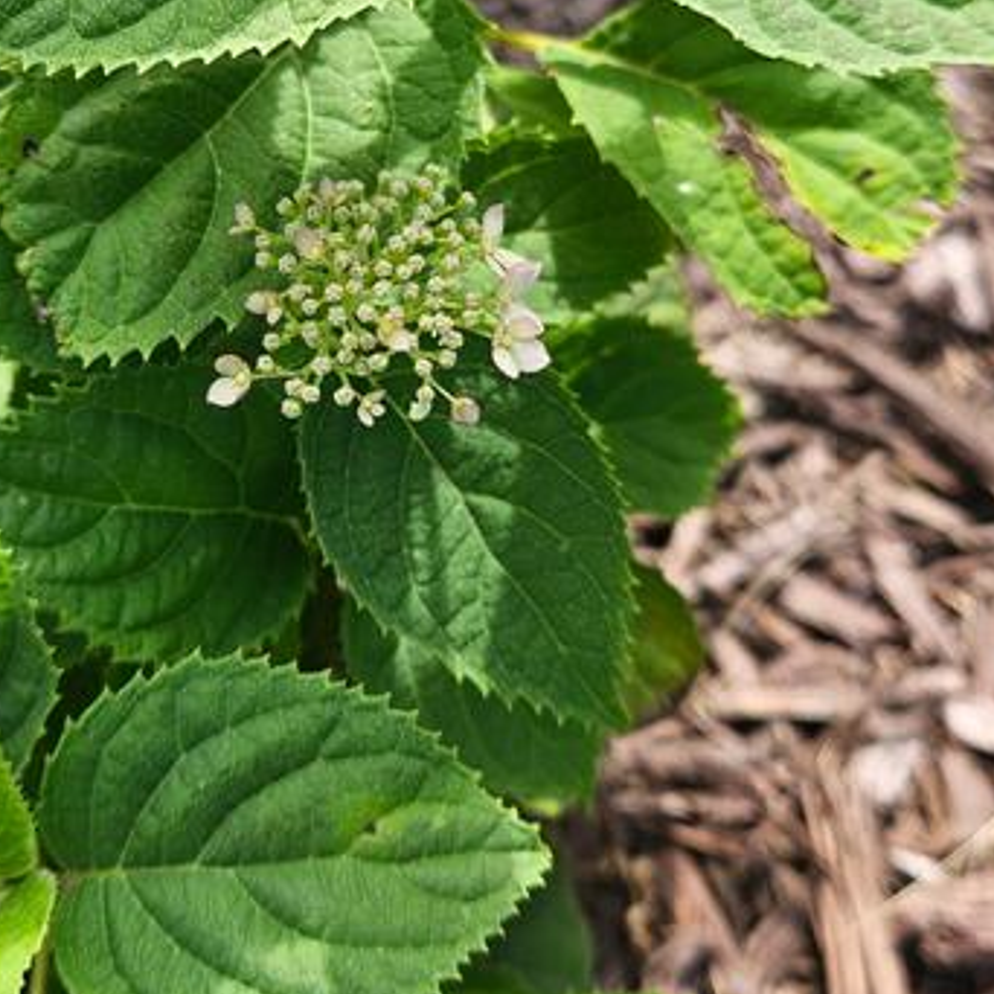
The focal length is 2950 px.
Tell me the distance from the camera to the white flower cluster. (in cm) A rough figure will do. Answer in a sentence.
Answer: The image puts the white flower cluster at a depth of 46cm.
Straight-line distance, the point at 111,745 to the white flower cluster near 382,297 (cm)? A rough figure will do. Answer in a sentence.
Answer: distance from the point at 111,745 to the white flower cluster near 382,297 is roughly 8cm
Taking depth into account, what's the distance between the point at 94,553 and the point at 957,684 (cm)? A rough figure will do. Answer in a sentence.
Answer: The direct distance between the point at 94,553 and the point at 957,684 works out to 30cm.
